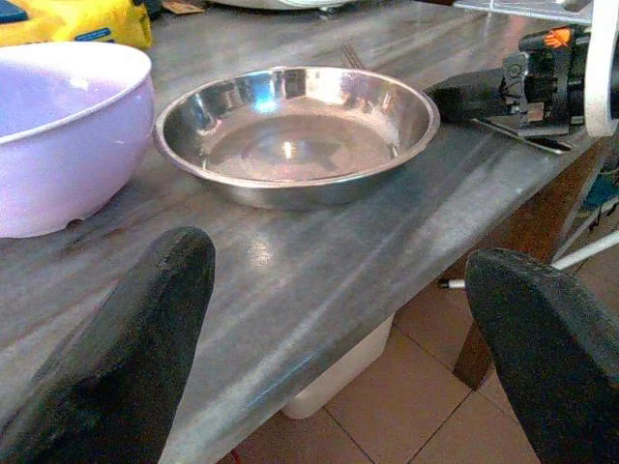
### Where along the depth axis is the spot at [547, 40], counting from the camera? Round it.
Depth: 21 cm.

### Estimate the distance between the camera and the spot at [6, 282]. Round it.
It's 17 cm away.

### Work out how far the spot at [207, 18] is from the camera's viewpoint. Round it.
The camera is 55 cm from the spot at [207, 18].

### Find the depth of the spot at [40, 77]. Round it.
That's 22 cm.

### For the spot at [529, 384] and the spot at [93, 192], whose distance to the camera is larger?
The spot at [93, 192] is the farther one.

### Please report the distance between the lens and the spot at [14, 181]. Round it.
14 cm from the camera.

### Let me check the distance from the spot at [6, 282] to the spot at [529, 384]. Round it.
Looks like 20 cm.

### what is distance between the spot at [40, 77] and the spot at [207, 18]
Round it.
Approximately 39 cm.

